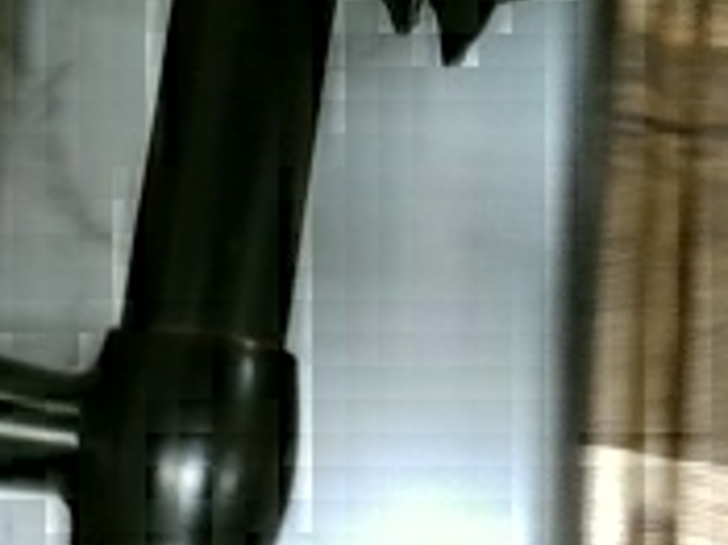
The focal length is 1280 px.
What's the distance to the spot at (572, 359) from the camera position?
0.23 metres
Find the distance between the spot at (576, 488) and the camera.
0.23 metres
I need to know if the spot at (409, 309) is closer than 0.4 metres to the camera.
yes
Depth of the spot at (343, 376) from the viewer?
0.23 metres
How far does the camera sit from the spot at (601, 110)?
0.24 metres
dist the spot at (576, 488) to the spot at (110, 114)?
0.11 metres
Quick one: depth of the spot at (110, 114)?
0.23 metres
